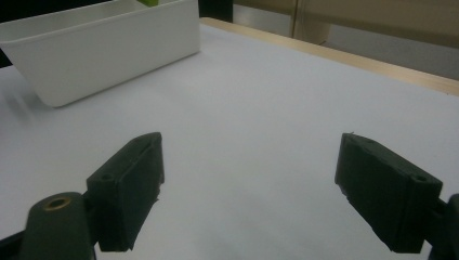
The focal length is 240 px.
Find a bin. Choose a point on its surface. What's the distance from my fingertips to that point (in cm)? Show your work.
Where the fingertips would meet: pixel (247, 148), depth: about 11.2 cm
Bin: pixel (103, 53), depth: about 31.8 cm
Ahead = object depth - fingertip depth = 31.8 - 11.2 = 20.6 cm
Right of the fingertips: about -18.0 cm
Down from the fingertips: about -11.3 cm
Total distance = sqrt(ahead^2 + right^2 + down^2) = sqrt(20.6^2 + (-18.0)^2 + (-11.3)^2) = 29.6 cm
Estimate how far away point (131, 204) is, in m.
0.07
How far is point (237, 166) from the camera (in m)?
0.23
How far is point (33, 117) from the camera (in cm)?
30.7
